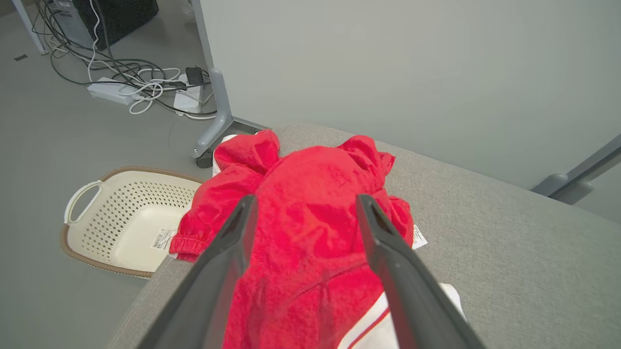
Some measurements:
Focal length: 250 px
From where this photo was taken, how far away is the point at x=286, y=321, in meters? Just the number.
0.188
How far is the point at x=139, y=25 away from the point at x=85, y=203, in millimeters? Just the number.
1342
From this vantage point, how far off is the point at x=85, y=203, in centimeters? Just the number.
57.2
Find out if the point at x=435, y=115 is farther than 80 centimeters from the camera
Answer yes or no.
no
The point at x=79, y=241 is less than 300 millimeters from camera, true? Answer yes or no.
no
